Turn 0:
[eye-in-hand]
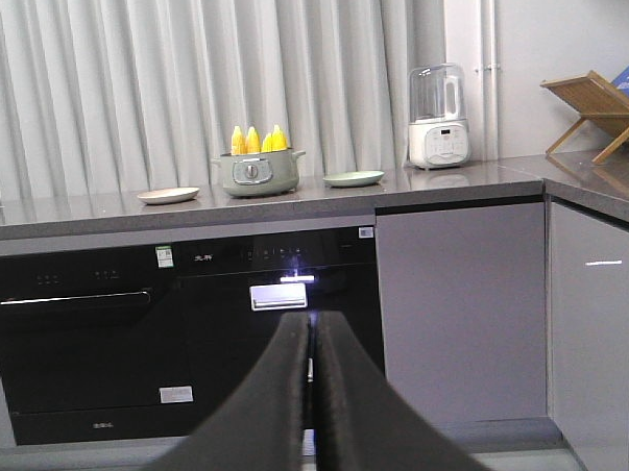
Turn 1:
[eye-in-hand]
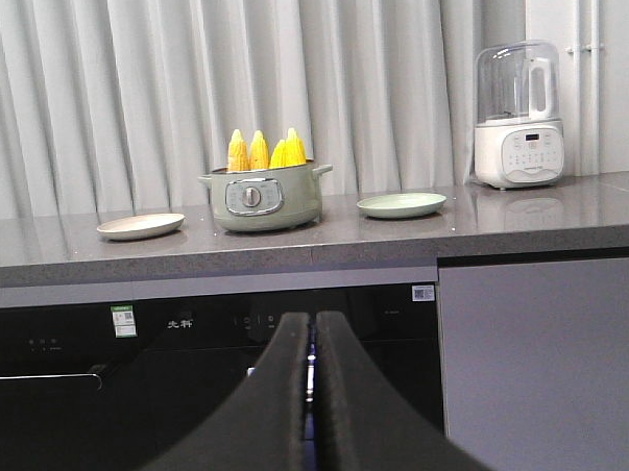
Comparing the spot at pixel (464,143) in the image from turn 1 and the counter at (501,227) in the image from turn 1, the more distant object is the spot at pixel (464,143) in the image from turn 1.
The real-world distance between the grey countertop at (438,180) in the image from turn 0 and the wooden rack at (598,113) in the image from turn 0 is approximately 2 feet.
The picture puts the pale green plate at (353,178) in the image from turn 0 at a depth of 6 feet.
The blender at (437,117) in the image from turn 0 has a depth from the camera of 6 feet.
